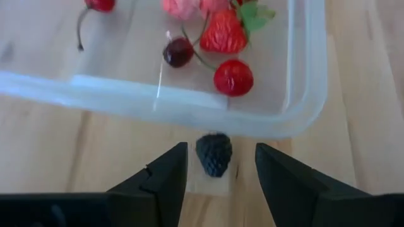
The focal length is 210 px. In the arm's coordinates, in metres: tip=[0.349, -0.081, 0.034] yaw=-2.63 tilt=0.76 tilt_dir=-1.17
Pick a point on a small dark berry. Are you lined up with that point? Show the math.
Small dark berry: pixel (214, 153)
Where the gripper would land if lowered vertically: (218, 156)
Offset right in the image ≈ -0.003 m
Offset up in the image ≈ 0.001 m
Image right, in the arm's axes = (cos(yaw), sin(yaw)) = (cos(-2.63), sin(-2.63)) = (-0.872, -0.490)
Image up, in the arm's axes = (-sin(yaw), cos(yaw)) = (0.490, -0.872)
Move = offset right · image right + offset up · image up = -0.003 · (-0.872, -0.490) + 0.001 · (0.490, -0.872) = (0.003, 0.001) m
Goal = tip + move = (0.349, -0.081) + (0.003, 0.001) = (0.352, -0.080) m
Length of the move = √(0.003² + 0.001²) = 0.003 m
Lined up (within 0.02 m)? 0.003 < 0.02, so yes
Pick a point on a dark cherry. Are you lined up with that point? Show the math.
Dark cherry: pixel (178, 51)
Where the gripper would land if lowered vertically: (218, 156)
Offset right in the image ≈ -0.027 m
Offset up in the image ≈ 0.072 m
Image right, in the arm's axes = (cos(yaw), sin(yaw)) = (cos(-2.63), sin(-2.63)) = (-0.872, -0.490)
Image up, in the arm's axes = (-sin(yaw), cos(yaw)) = (0.490, -0.872)
Move = offset right · image right + offset up · image up = -0.027 · (-0.872, -0.490) + 0.072 · (0.490, -0.872) = (0.059, -0.050) m
Goal = tip + move = (0.349, -0.081) + (0.059, -0.050) = (0.408, -0.131) m
Length of the move = √(0.059² + (-0.050)²) = 0.077 m
Lined up (within 0.02 m)? 0.077 ≥ 0.02, so no
